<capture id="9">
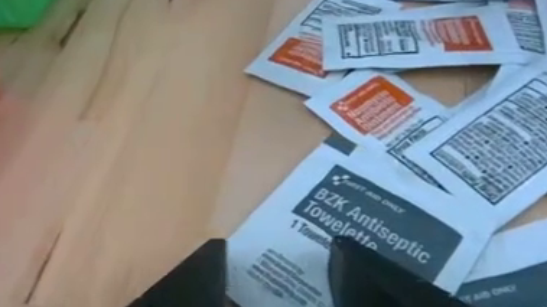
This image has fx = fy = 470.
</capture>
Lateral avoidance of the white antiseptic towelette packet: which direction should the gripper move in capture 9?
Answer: left
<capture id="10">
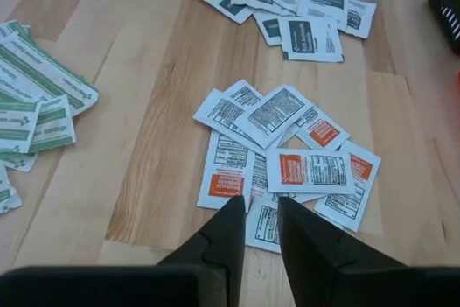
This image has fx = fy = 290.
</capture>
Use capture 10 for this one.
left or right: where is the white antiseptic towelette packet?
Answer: left
